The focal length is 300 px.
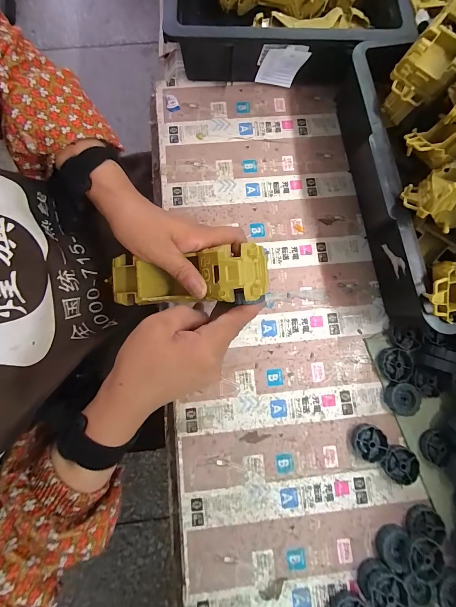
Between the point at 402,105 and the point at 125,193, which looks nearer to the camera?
the point at 125,193

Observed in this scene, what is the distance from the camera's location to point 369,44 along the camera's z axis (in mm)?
309

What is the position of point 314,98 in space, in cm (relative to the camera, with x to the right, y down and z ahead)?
(13.2, -31.7, 41.0)

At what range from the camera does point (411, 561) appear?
14.65 inches

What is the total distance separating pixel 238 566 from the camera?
38.2 centimetres

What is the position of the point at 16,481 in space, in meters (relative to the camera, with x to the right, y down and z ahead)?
(-0.165, 0.133, 0.259)

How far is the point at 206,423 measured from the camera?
388 millimetres

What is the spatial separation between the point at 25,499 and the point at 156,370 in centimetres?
13.8

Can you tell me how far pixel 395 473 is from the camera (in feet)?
1.273

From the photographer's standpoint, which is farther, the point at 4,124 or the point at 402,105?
the point at 402,105

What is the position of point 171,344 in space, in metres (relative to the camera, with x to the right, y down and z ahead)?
(-0.046, 0.029, 0.254)

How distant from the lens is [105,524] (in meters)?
0.289

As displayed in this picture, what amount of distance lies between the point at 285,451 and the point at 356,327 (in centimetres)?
17.5

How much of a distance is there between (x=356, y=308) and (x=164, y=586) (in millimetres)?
1029

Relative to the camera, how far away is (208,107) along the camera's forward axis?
402 mm

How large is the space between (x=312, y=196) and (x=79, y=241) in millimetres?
312

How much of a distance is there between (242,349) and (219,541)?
20.5 centimetres

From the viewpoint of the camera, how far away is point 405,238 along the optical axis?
30.9 centimetres

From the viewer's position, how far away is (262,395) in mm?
393

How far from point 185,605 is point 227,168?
1.669ft

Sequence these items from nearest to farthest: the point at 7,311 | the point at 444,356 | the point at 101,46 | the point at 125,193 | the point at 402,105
the point at 7,311, the point at 125,193, the point at 402,105, the point at 444,356, the point at 101,46

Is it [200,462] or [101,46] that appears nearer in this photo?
[200,462]

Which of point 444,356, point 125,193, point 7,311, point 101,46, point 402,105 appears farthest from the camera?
point 101,46
